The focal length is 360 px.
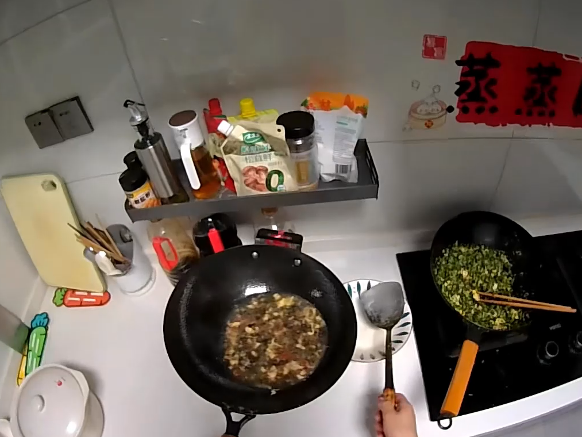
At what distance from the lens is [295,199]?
0.77 metres

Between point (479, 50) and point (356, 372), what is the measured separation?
2.328 ft

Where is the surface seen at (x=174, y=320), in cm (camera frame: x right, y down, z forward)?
(-19.3, 16.8, 55.0)

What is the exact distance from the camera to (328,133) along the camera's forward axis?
2.003 feet

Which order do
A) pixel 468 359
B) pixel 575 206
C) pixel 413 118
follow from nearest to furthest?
pixel 468 359, pixel 413 118, pixel 575 206

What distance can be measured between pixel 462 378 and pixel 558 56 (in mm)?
701

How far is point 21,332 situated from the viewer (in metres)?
0.81

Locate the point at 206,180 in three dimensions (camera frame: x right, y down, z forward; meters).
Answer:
(-0.168, -0.077, 0.691)

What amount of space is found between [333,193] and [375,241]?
0.37m

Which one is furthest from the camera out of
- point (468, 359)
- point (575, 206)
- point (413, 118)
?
point (575, 206)

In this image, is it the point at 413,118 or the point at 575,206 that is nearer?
the point at 413,118

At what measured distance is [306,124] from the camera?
0.58m

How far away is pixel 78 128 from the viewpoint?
63.7 cm

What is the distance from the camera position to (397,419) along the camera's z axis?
0.48m

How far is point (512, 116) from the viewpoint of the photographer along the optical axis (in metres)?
0.66

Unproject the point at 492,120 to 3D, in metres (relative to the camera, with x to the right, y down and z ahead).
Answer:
(0.441, -0.217, 0.665)

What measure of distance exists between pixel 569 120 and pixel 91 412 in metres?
1.29

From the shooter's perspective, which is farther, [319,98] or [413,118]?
[413,118]

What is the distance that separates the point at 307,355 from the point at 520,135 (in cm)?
67.5

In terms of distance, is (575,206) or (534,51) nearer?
(534,51)

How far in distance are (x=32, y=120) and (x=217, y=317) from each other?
0.60 m

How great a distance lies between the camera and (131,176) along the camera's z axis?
2.089 feet

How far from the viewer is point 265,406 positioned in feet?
1.67
